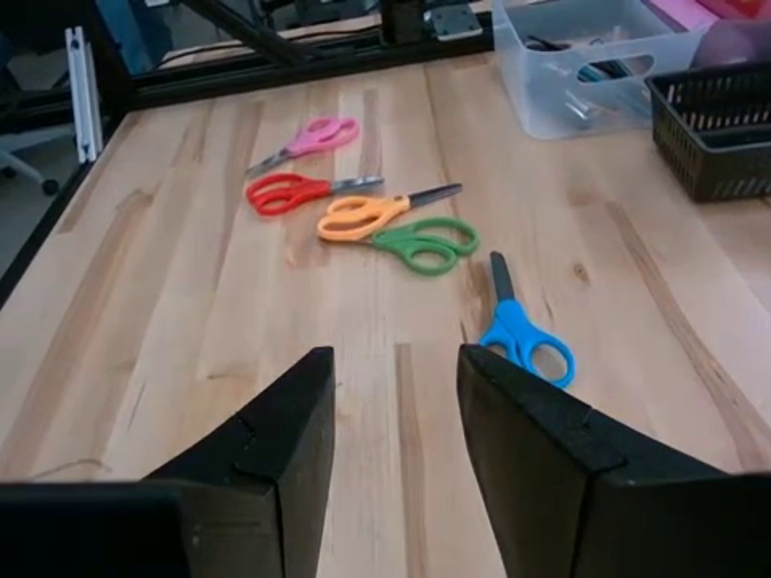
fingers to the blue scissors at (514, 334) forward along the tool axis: 19.1 cm
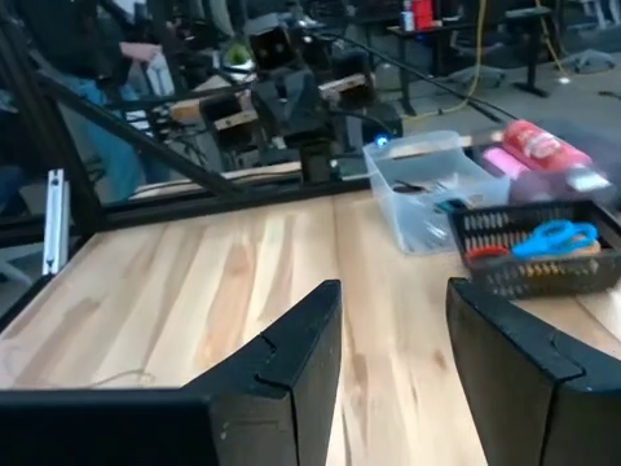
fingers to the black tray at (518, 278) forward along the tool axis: 24.5 cm
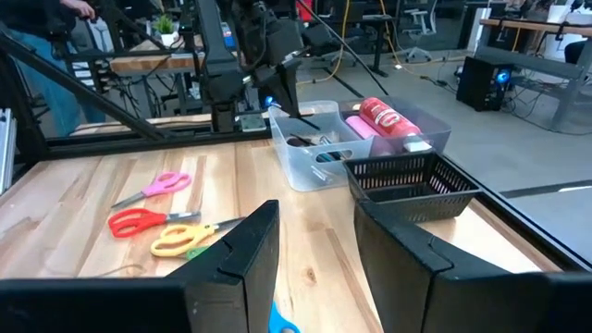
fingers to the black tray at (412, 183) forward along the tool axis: 35.1 cm
